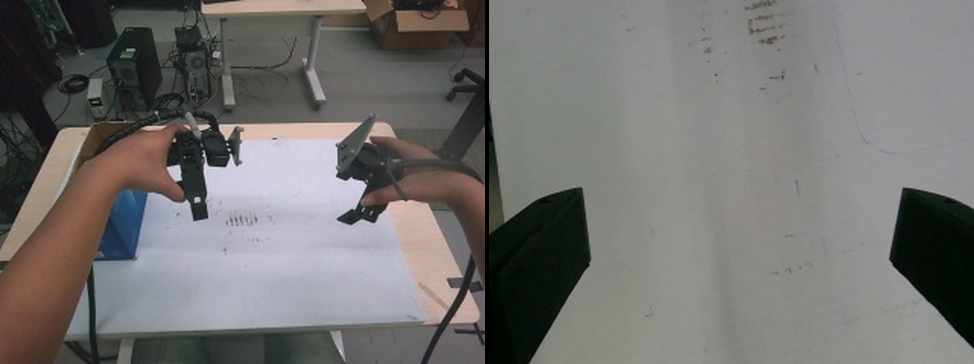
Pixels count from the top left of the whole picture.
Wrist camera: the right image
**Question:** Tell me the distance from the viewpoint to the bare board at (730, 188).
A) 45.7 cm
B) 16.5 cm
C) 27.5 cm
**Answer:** C

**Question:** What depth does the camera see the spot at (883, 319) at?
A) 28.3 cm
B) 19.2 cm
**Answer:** A

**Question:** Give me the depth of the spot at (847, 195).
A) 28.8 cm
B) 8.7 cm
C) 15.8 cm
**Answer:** A

